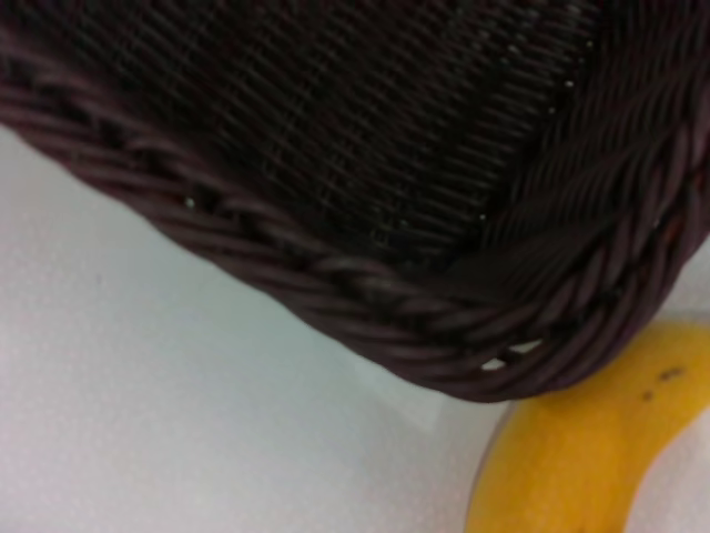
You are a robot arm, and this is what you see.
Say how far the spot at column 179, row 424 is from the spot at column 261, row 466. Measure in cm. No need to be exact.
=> Approximately 3 centimetres
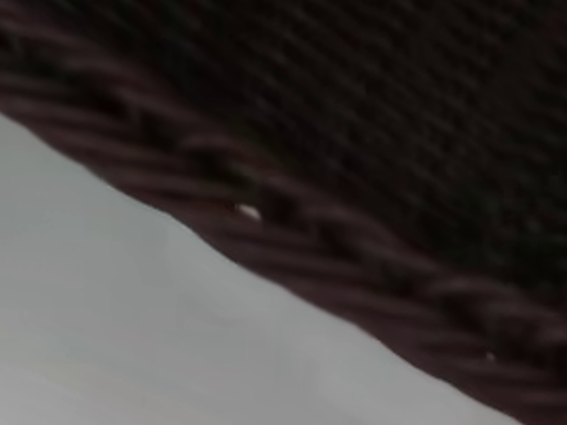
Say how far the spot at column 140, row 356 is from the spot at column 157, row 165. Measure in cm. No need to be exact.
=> Approximately 10 centimetres
